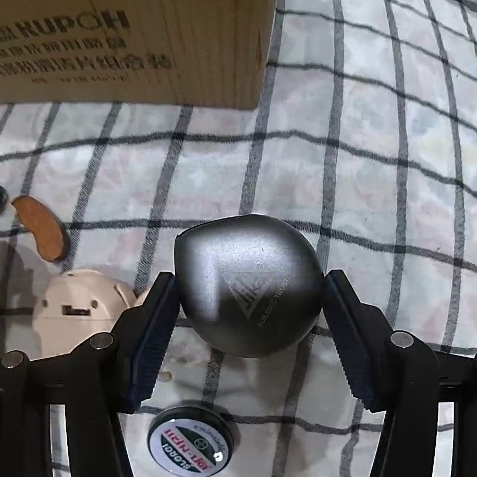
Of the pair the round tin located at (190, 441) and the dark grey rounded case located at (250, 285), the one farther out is the round tin.
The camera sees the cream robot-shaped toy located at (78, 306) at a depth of 0.136 m.
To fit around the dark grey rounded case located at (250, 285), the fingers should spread 0.049 m.
